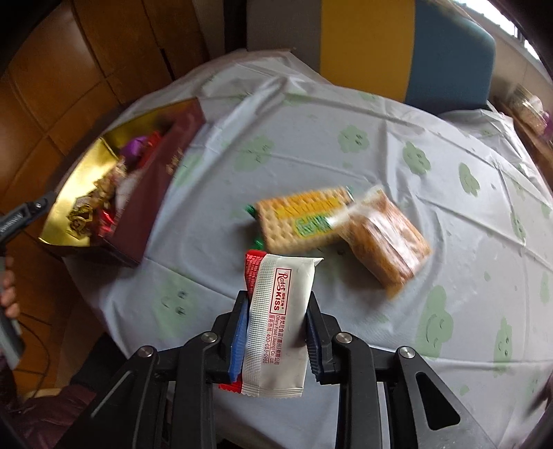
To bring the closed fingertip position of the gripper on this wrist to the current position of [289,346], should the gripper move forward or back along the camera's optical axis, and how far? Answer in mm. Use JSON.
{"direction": "back", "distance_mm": 29}

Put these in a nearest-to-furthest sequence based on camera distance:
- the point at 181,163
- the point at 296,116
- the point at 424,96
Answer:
the point at 181,163
the point at 296,116
the point at 424,96

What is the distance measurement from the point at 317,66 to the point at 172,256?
3.095 ft

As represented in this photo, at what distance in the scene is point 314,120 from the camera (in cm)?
27.3

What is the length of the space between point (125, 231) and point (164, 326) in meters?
0.10

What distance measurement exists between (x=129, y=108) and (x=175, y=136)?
1.897 feet

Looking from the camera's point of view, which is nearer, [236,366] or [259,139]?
[236,366]

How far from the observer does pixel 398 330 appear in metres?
0.14

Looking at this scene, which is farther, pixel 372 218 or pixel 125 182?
pixel 125 182

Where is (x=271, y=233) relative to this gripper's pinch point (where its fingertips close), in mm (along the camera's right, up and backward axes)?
(-4, 43, -41)

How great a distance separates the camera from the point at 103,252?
0.524 ft

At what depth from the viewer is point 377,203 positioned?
16.4cm

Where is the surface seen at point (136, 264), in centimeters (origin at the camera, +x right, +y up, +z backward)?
(-14.4, -2.4, -18.6)

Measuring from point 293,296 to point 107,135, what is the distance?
0.51m

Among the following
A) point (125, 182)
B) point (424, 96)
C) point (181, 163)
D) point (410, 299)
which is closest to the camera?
point (410, 299)

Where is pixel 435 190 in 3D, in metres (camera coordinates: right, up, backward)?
(0.198, 0.062, -0.201)

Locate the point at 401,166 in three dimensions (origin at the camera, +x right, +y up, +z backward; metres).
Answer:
(0.159, 0.094, -0.220)

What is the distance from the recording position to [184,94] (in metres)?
0.41

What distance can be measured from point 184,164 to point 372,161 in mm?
244

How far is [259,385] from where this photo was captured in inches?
3.79

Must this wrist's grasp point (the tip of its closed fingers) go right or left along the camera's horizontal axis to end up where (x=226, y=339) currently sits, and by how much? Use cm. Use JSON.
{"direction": "left", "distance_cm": 2.1}

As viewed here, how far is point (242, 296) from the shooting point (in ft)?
0.36

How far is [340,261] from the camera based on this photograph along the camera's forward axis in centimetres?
17.4

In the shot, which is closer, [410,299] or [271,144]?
[410,299]

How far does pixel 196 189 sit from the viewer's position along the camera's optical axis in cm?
23.2

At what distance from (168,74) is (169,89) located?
0.68 meters

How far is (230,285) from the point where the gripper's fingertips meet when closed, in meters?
0.06
